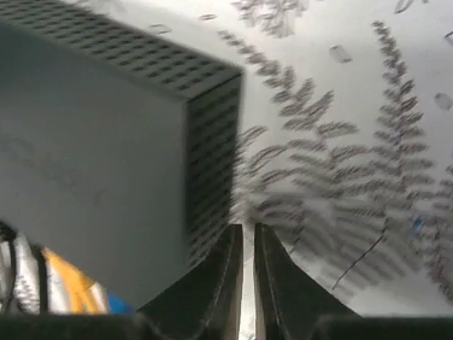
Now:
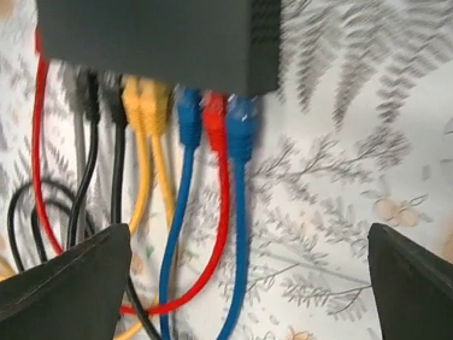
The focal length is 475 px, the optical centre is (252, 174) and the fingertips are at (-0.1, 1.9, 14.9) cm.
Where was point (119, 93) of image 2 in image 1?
[37, 248]
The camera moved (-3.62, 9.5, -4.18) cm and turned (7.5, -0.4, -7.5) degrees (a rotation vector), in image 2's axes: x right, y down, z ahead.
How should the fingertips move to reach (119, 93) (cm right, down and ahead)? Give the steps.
Same point in image 1: (37, 248)
Lens distortion: small
Corrected for the turn = (37, 248) rotated by (-7.5, 0.4, 7.5) degrees = (23, 283)
Disparity in y = 283 - 93 = 190 px
Pixels from centre = 283 - 174 = 109 px
Depth = (focal length * move down - pixels from centre * move ahead) / disparity = (475 * 9.5 - 109 * (-4.18)) / 190 = (4512.5 - (-455.62)) / 190 = 4968.12 / 190 = 26.1 cm
Right of the camera = (x - centre x) * depth / focal length = (119 - 252) * 26.1 / 475 = -7.3 cm
Down from the camera = (y - centre y) * depth / focal length = (93 - 174) * 26.1 / 475 = -4.5 cm
Offset = (right, down, depth) - fingertips = (-7.3, -4.5, 26.1) - (-0.1, 1.9, 14.9) = (-7.2, -6.4, 11.2) cm
Between the fingers? no
